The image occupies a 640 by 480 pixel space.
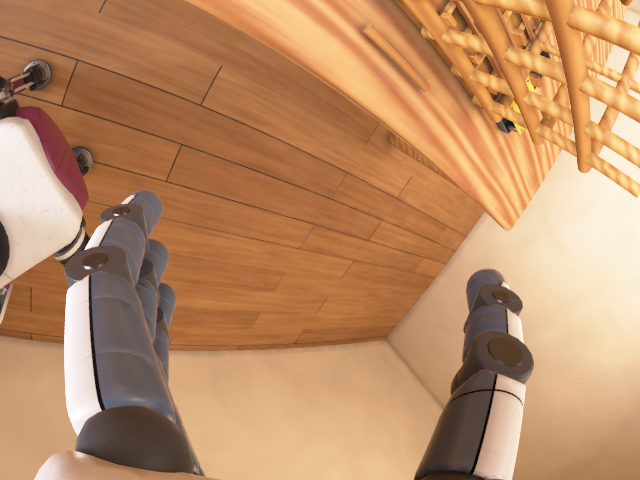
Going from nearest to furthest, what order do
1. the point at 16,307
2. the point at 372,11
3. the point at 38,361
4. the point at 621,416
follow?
1. the point at 372,11
2. the point at 16,307
3. the point at 38,361
4. the point at 621,416

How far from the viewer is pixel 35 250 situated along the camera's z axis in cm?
43.5

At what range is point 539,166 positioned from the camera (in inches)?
36.27

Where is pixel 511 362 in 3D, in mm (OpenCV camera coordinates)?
(55, 35, 79)

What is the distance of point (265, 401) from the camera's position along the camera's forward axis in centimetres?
166.2

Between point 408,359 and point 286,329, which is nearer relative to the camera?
point 286,329

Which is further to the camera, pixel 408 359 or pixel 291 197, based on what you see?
pixel 408 359

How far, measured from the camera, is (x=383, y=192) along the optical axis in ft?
5.628

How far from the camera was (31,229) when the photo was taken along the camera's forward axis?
1.351ft

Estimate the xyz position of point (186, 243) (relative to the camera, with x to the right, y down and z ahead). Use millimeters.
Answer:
(-550, 14, 1268)

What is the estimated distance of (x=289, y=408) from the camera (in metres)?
1.708

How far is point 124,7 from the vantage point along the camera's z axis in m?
0.649

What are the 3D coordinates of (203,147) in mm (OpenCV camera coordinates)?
(-411, -327, 1071)

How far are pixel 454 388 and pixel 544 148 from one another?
3.604ft

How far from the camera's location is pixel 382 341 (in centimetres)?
298.2

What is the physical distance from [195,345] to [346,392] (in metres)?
1.080

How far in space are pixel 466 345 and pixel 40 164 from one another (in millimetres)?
583

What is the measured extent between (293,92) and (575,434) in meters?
2.898

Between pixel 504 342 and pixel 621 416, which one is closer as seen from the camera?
pixel 504 342

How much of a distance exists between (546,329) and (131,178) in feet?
8.995

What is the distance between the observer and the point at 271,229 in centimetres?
146.8

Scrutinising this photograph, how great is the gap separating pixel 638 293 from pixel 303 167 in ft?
8.082

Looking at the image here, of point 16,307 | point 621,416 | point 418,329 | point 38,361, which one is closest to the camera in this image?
point 16,307
